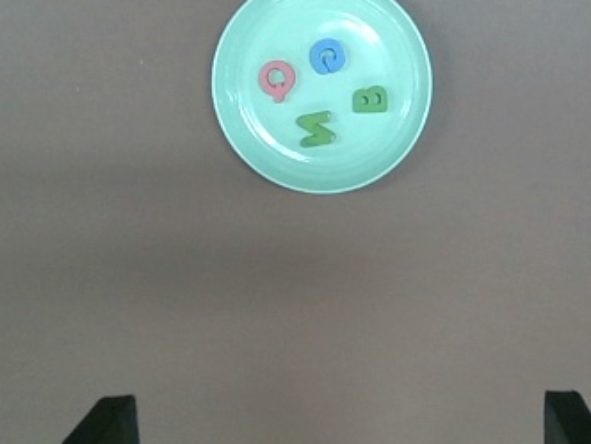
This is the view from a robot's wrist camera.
### Quick one: depth of the point at column 166, row 362?
(A) 0.456 metres
(B) 0.725 metres
(B)

### Compare the depth of the point at column 422, row 88 and the point at column 289, row 325; which is closer to the camera?
(A) the point at column 289, row 325
(B) the point at column 422, row 88
(B)

### Tell me the distance from the camera to the point at column 91, row 145.
(A) 0.679 metres
(B) 0.262 metres
(C) 0.422 metres
(A)

